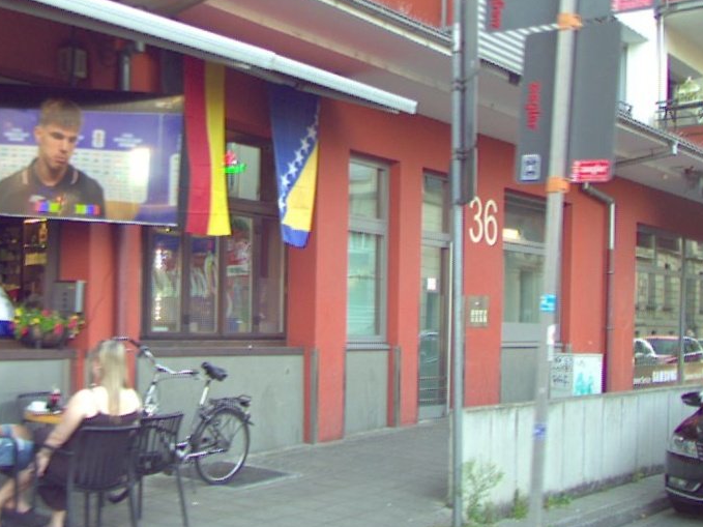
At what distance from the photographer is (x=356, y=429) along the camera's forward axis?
11564 mm

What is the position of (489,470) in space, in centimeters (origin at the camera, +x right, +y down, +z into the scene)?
(105, 158, 857)

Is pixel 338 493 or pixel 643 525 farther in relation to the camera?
pixel 643 525

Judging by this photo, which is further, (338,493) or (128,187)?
(338,493)

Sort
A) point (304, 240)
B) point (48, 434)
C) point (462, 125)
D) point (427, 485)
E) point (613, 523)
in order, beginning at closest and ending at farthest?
point (48, 434)
point (462, 125)
point (427, 485)
point (613, 523)
point (304, 240)

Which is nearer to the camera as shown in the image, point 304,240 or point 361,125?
point 304,240

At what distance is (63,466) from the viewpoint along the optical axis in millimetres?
5921

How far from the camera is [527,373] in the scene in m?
15.4

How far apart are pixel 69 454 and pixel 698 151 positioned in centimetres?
1372

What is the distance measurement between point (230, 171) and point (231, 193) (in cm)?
120

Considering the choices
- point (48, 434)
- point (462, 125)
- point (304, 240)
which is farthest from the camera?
point (304, 240)

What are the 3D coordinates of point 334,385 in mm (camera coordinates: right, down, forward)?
(-188, 1238, 11063)

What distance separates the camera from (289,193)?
9.93 meters

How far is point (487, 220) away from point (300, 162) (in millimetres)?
4640

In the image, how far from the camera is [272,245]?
1128 centimetres

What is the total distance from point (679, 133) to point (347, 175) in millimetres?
5785

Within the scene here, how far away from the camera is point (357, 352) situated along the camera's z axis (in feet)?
38.3

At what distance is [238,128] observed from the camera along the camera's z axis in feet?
36.1

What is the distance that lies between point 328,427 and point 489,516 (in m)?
2.75

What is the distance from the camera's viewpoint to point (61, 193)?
757cm

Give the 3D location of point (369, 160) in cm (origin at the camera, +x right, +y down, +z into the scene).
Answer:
(16, -113, 1245)

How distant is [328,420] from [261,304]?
1359mm

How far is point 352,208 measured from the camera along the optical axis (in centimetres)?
1173
